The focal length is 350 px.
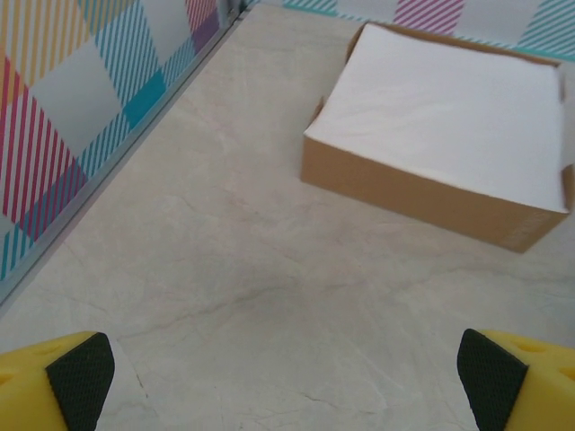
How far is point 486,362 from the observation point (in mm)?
82

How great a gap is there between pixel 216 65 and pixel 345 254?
0.977 ft

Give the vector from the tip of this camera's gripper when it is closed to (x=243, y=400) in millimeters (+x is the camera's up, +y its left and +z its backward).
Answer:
(-87, 27, -140)

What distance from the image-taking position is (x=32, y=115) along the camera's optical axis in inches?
12.04

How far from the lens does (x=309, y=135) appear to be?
0.291 meters

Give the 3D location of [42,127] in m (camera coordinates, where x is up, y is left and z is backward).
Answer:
(0.082, 0.219, -0.319)

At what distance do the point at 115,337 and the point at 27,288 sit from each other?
0.088 meters

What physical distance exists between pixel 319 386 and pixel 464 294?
0.446 feet

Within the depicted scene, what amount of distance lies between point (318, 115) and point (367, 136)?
0.051 metres

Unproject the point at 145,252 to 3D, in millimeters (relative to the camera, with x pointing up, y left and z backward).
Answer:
(-30, 114, -294)

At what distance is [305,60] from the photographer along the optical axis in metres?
0.449

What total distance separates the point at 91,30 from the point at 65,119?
3.54 inches

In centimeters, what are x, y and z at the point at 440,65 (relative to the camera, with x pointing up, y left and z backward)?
(14.8, -15.6, -34.4)

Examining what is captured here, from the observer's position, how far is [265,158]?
1.163ft

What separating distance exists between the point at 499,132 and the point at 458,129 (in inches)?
1.30

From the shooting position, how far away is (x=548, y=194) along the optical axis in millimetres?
255

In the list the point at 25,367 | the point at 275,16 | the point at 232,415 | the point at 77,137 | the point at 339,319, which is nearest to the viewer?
the point at 25,367

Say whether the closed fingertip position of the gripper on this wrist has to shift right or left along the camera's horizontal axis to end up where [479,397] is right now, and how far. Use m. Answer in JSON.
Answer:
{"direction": "right", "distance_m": 0.047}

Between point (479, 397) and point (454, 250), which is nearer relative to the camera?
point (479, 397)

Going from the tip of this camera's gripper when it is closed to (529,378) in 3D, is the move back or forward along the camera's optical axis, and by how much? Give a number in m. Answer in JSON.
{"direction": "back", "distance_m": 0.025}

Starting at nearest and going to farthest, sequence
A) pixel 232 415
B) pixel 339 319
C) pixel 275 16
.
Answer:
1. pixel 232 415
2. pixel 339 319
3. pixel 275 16

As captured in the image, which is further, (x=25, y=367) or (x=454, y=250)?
(x=454, y=250)

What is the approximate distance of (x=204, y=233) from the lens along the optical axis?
30.5cm

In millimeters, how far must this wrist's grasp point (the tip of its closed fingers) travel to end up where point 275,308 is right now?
179

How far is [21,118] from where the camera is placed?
297 millimetres

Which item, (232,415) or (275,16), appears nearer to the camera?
(232,415)

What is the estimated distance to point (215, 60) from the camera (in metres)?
0.448
